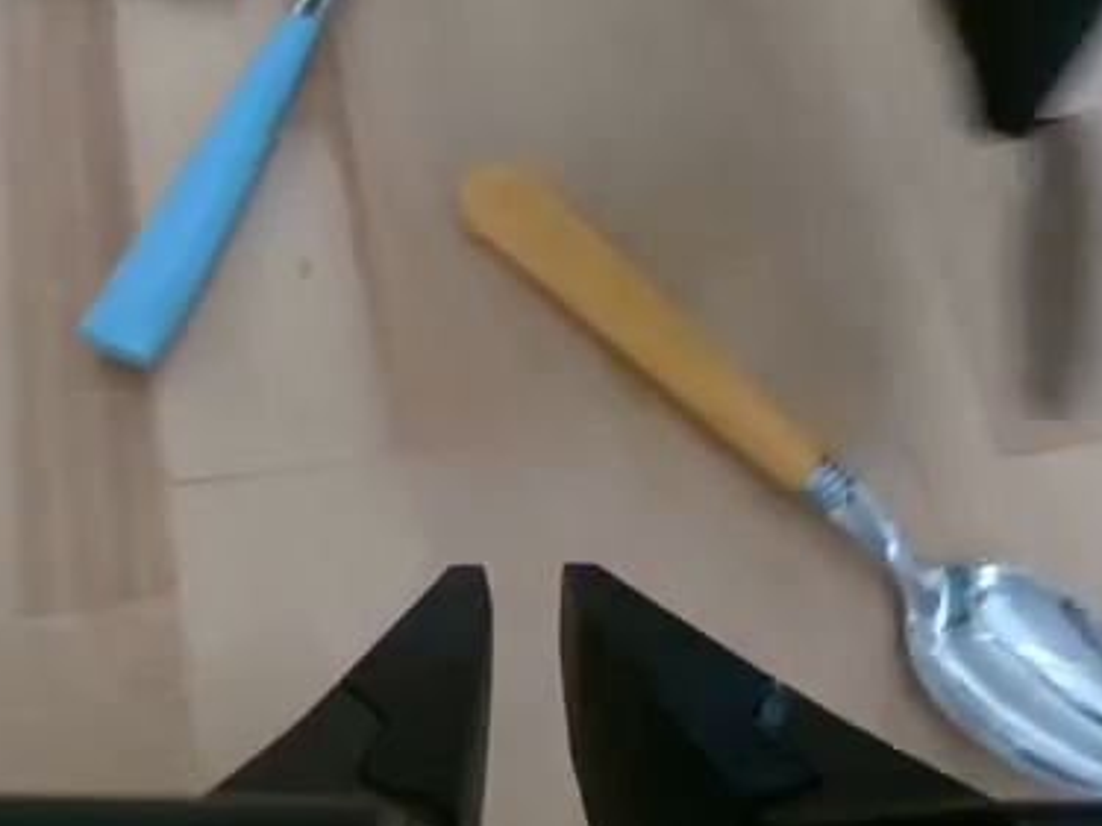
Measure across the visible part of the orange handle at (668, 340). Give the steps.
Actual span ≈ 9.6 cm
Endpoints: (467, 174), (816, 463)
Span in the image = √((816 - 467)² + (463 - 174)²) = 453 px
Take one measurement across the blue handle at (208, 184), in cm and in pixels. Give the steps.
Actual span ≈ 1.4 cm
Endpoints: (180, 167), (240, 204)
Span in the image = √((240 - 180)² + (204 - 167)²) = 70 px
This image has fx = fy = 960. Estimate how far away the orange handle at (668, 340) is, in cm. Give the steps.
Distance = focal length · actual span / span in the image = 960 · 9.6 / 453 = 20.3 cm
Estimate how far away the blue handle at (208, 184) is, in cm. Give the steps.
Distance = focal length · actual span / span in the image = 960 · 1.4 / 70 = 19.2 cm
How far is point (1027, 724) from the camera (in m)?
0.183
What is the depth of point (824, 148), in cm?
23.6
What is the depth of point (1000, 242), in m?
0.240
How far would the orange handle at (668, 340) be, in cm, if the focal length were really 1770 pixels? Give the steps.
Distance = focal length · actual span / span in the image = 1770 · 9.6 / 453 = 37.5 cm
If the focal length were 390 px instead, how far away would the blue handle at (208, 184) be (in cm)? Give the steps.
Distance = focal length · actual span / span in the image = 390 · 1.4 / 70 = 7.8 cm
